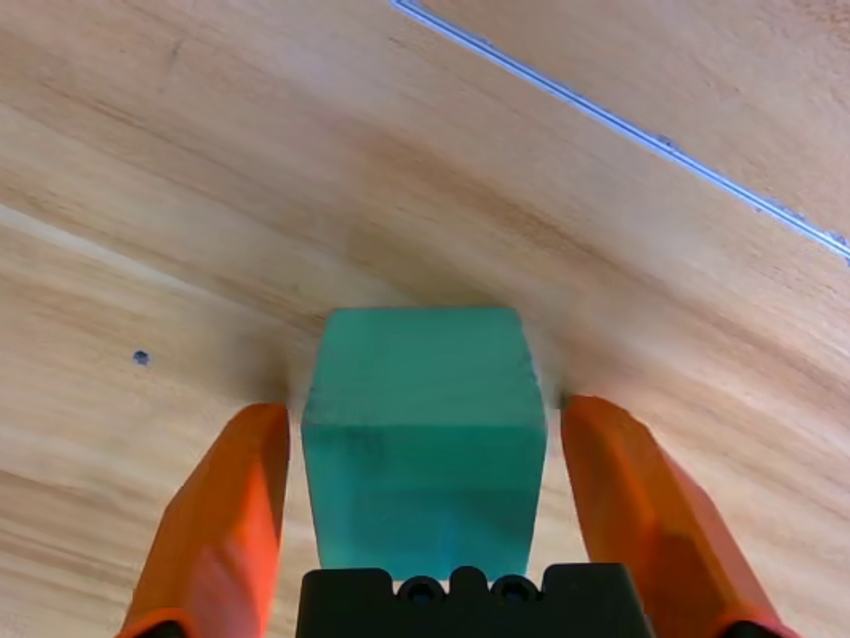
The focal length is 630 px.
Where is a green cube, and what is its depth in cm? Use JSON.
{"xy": [425, 427], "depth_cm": 10.1}
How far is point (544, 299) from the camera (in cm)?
13.2
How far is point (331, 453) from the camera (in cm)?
10.4
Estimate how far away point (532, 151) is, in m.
0.115
